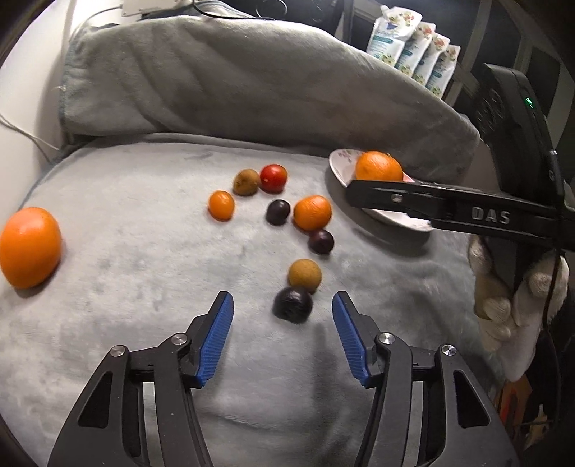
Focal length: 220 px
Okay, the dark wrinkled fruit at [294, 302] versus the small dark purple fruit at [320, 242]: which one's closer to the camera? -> The dark wrinkled fruit is closer to the camera.
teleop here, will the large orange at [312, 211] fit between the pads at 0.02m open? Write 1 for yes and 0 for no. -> 0
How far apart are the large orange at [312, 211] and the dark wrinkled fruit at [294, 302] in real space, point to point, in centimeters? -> Best guess: 9.0cm.
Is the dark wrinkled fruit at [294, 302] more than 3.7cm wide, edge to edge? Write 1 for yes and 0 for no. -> 0
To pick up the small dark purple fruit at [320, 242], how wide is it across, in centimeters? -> Best guess: 2.4cm.
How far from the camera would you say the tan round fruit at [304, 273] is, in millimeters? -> Maybe 162mm.
